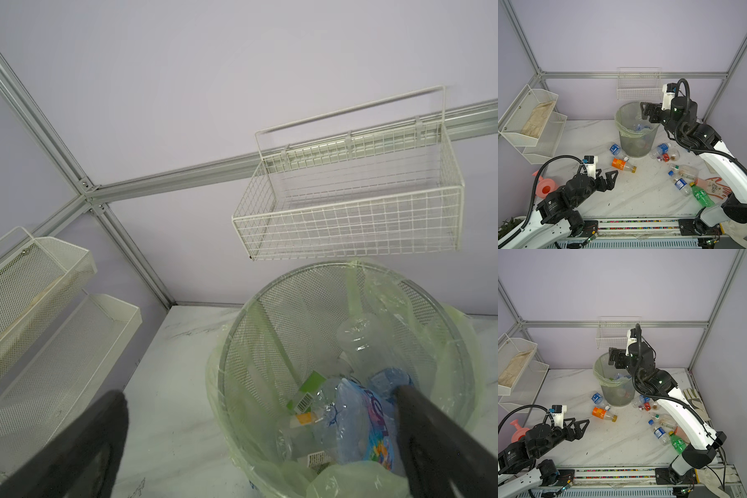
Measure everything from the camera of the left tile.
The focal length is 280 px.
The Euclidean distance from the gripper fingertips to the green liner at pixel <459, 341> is 27 cm.
